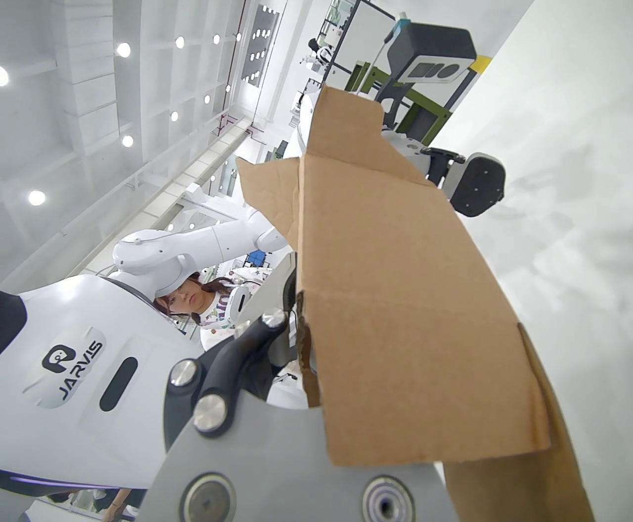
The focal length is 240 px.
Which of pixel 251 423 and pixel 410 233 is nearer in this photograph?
pixel 251 423

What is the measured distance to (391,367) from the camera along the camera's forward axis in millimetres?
62

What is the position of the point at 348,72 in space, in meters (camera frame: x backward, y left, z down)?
(-1.327, -0.215, -1.007)

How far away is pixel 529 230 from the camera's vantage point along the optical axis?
0.260 metres

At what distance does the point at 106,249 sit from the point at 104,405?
5.733 metres

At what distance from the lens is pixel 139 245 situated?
46.1cm

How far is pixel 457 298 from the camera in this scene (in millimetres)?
80

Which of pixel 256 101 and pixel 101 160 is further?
pixel 256 101

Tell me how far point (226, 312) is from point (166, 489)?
95.8 cm

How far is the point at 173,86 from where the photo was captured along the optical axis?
482.1 cm

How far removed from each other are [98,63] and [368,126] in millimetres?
5657

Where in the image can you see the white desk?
(568, 147)

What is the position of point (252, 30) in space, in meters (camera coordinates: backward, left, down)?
(-5.723, 1.508, -5.530)

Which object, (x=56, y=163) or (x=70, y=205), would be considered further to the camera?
(x=70, y=205)

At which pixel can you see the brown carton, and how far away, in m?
(396, 296), 0.074 m

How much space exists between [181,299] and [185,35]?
241.75 inches

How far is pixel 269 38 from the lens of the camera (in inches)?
228.28

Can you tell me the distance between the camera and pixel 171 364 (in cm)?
36.0

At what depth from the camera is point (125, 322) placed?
335 millimetres
